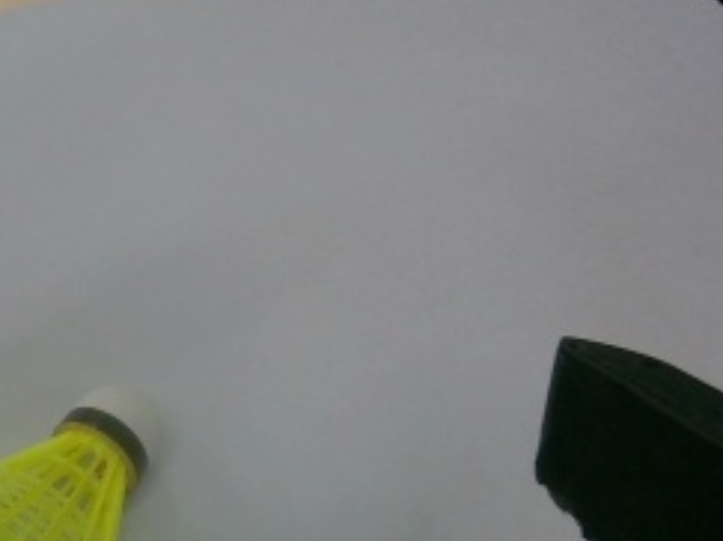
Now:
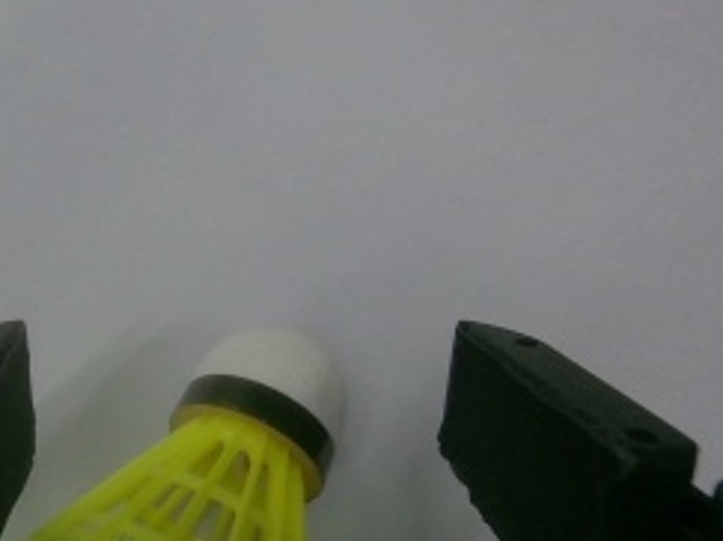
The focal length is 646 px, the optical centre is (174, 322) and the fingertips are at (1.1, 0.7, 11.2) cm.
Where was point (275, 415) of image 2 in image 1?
[117, 436]
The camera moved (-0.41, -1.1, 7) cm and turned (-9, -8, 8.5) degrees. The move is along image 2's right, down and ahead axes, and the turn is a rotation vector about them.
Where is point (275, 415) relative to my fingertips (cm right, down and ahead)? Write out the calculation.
Same point in image 1: (117, 436)
Lens distortion: small
Without the rotation = (117, 436) rotated by (9, 8, -8.5) degrees = (217, 334)
Shift in y = 334 − 415 = -81 px
Pixels from centre = 334 − 322 = 12 px
Depth = (focal length × move down − pixels from centre × move ahead) ÷ shift = (646 × (-1.1) − 12 × 7) ÷ (-81) = (-710.6 − 84) ÷ (-81) = -794.6 ÷ (-81) = 9.8 cm
Right of the camera = (x − centre x) × depth ÷ focal length = (275 − 174) × 9.8 ÷ 646 = 1.5 cm
Down from the camera = (y − centre y) × depth ÷ focal length = (415 − 322) × 9.8 ÷ 646 = 1.4 cm
From the fingertips = (right, down, depth) − fingertips = (1.5, 1.4, 9.8) − (1.1, 0.7, 11.2) = (0.4, 0.7, -1.4) cm
Would the fingertips close on that exact spot? yes
